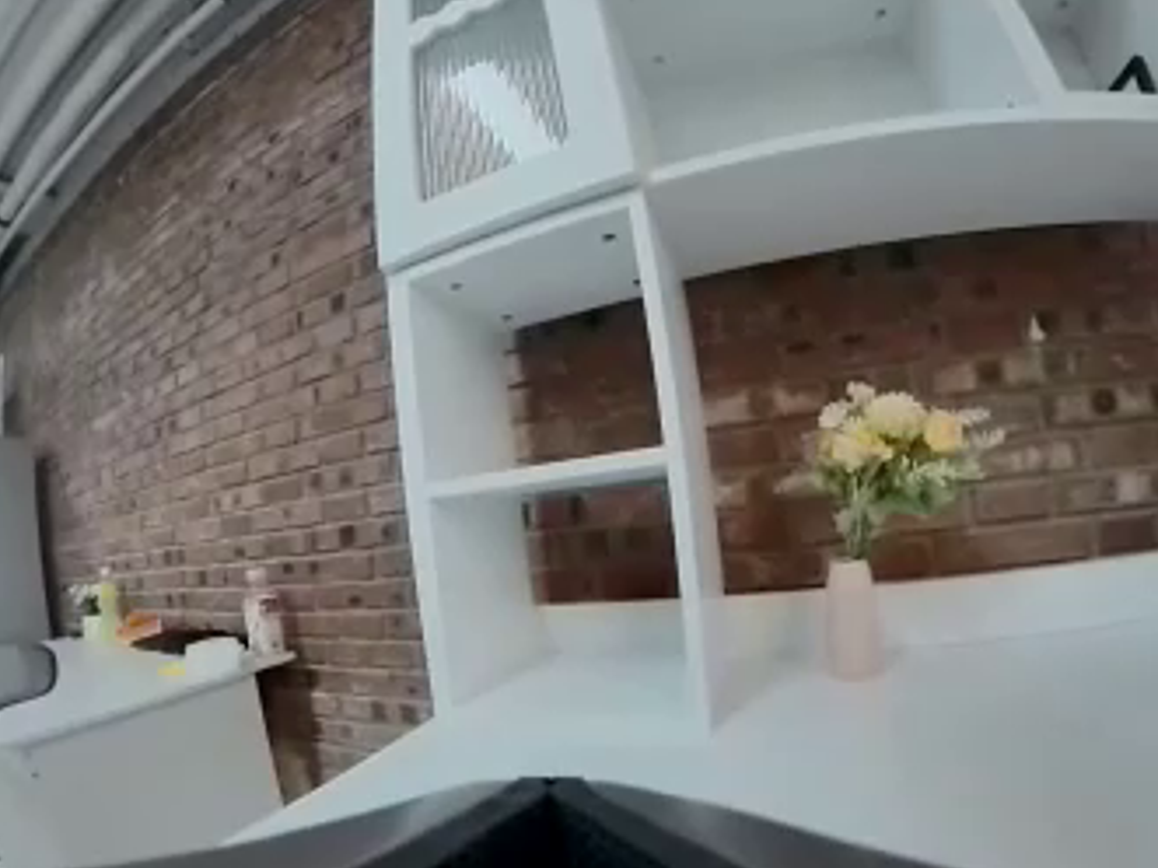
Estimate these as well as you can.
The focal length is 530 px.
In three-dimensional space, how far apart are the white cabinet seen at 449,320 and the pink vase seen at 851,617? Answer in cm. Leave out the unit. 55.6
